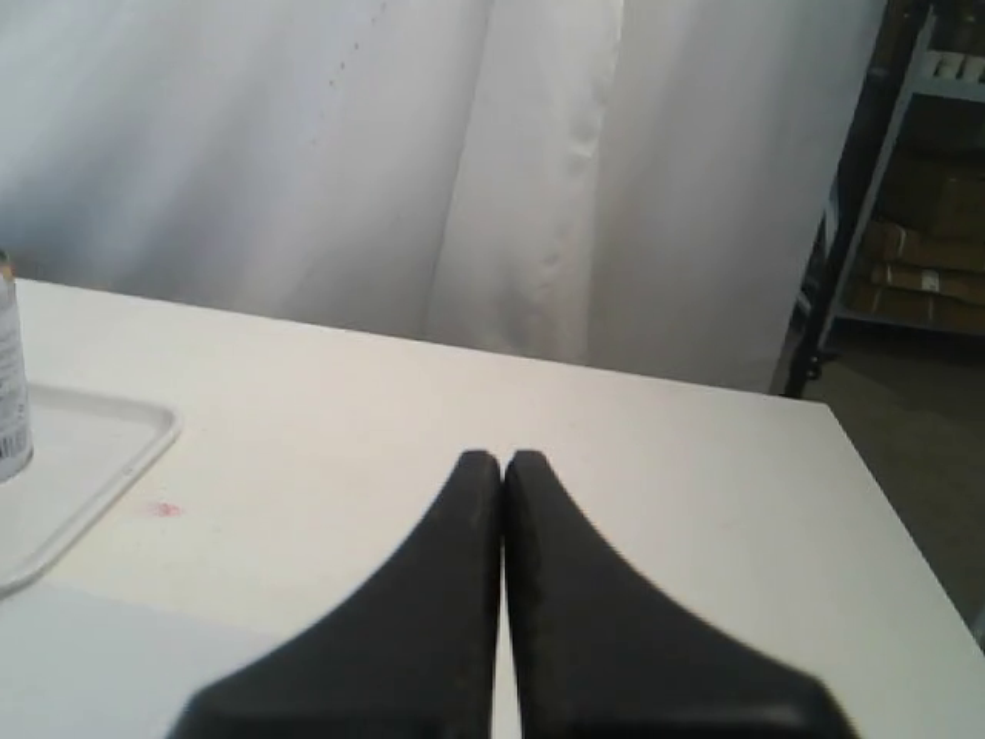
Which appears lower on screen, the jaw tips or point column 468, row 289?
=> The jaw tips
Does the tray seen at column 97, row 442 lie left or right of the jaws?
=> Left
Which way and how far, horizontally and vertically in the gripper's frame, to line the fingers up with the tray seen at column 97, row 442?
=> Left 24.6 cm and down 15.7 cm
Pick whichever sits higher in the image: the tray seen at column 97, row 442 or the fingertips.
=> The tray seen at column 97, row 442
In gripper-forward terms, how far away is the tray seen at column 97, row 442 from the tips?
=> About 33.1 cm
